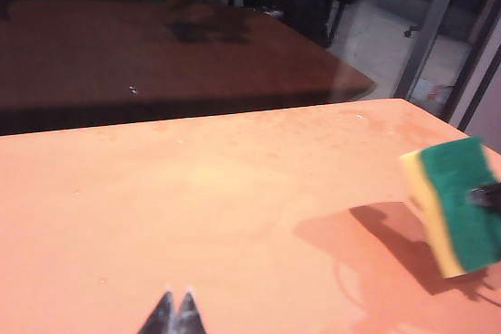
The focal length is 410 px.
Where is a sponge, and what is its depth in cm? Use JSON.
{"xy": [455, 206], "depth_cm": 31.5}
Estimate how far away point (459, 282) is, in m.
0.363
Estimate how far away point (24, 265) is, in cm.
31.4
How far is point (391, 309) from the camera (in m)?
0.326
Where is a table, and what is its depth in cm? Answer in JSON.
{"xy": [101, 223], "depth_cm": 36.2}
